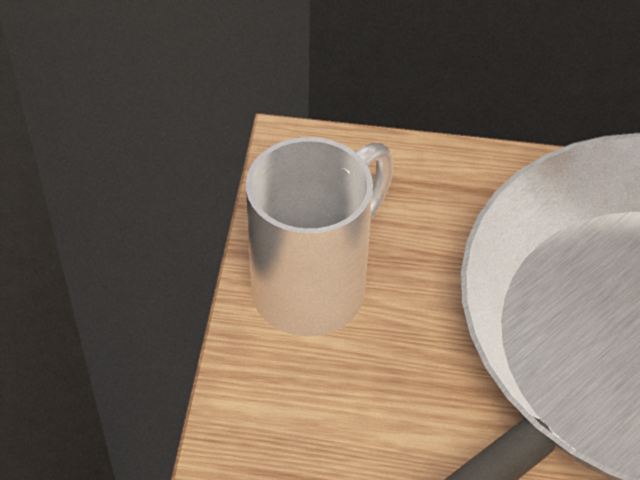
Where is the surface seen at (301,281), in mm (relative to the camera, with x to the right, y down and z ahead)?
(-10, 22, 654)

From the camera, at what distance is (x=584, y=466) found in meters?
0.646

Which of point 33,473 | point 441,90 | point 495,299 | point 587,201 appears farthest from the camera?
point 441,90

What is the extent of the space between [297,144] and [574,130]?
2.129ft

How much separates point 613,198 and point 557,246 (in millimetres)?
48

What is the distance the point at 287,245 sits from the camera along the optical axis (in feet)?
2.073

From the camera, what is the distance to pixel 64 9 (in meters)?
2.228

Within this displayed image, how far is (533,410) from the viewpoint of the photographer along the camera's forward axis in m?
0.661

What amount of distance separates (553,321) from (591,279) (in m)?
0.039

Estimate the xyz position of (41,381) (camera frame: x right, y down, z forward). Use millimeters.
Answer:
(-219, 111, 966)

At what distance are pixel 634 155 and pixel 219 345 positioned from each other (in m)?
0.272

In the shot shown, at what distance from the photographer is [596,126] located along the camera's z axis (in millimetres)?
1239

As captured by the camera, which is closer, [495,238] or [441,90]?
[495,238]

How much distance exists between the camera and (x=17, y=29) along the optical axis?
2193 millimetres

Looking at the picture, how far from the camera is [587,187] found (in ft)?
2.420

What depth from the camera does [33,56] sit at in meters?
2.151

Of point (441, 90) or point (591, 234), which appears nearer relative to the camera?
point (591, 234)

